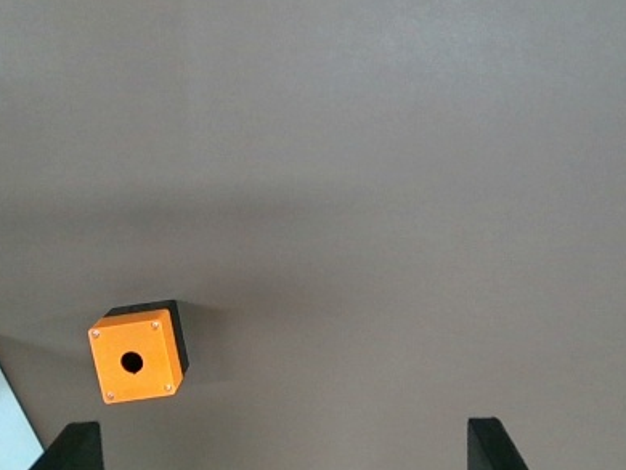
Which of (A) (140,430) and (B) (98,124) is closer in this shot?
(B) (98,124)

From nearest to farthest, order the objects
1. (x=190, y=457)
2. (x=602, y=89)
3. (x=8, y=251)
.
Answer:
(x=602, y=89) → (x=8, y=251) → (x=190, y=457)

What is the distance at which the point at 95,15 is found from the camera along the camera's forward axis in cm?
59.9

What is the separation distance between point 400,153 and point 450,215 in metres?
0.082

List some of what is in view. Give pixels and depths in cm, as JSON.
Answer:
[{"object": "orange cube", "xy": [137, 358], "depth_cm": 61.7}]

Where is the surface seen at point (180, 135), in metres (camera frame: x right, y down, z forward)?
(-0.132, -0.100, 0.622)

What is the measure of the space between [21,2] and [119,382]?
383 millimetres

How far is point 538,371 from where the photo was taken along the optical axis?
66.3 centimetres

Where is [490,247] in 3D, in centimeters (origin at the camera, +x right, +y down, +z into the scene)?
(18.2, 1.3, 63.6)

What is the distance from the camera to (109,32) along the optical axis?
0.602 m

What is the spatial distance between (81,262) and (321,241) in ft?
0.826

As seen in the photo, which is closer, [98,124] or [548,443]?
[98,124]

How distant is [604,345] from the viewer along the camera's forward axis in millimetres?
655

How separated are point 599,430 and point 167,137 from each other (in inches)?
21.88

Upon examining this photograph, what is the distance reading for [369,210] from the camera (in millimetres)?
632

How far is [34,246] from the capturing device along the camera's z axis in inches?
25.63

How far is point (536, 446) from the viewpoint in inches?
26.86

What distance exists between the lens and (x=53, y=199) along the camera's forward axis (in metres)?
0.640
